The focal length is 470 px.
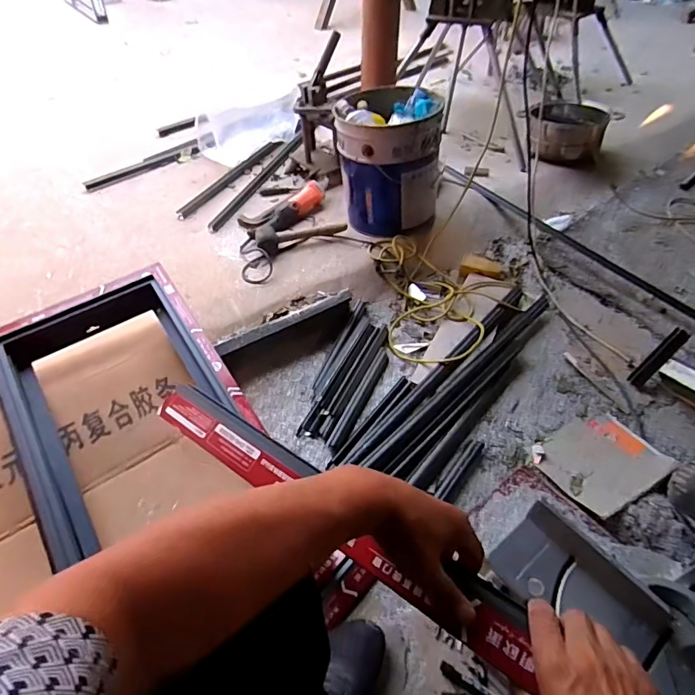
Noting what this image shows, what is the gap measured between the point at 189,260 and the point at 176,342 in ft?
1.335

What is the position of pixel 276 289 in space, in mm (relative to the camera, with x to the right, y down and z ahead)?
(-185, -151, 1233)

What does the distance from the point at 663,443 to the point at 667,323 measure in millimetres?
379

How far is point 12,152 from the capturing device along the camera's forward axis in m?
1.834

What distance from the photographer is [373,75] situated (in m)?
1.324

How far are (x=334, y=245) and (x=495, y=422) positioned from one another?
0.664m

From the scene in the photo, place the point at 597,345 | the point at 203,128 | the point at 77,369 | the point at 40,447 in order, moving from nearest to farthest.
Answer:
the point at 40,447 → the point at 77,369 → the point at 597,345 → the point at 203,128

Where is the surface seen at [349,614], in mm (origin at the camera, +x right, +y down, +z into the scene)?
(4, 446, 792)

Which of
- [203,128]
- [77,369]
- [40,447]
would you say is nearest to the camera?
[40,447]

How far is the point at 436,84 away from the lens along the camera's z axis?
2.287 metres

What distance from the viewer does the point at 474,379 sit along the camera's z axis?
3.534 feet

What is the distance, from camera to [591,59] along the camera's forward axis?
218.4cm

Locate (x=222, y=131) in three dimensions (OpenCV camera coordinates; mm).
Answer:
(-460, -794, 1746)

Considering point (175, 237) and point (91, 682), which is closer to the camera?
point (91, 682)

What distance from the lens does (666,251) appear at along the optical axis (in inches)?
56.01

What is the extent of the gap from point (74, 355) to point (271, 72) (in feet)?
6.572

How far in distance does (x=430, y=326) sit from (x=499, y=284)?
10.11 inches

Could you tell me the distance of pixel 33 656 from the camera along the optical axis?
0.732 feet

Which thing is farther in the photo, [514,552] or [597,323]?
[597,323]

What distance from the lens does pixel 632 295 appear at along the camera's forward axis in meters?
1.287

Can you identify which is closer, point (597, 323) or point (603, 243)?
point (597, 323)

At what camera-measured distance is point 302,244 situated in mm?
1369

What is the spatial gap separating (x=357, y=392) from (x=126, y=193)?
113.9cm
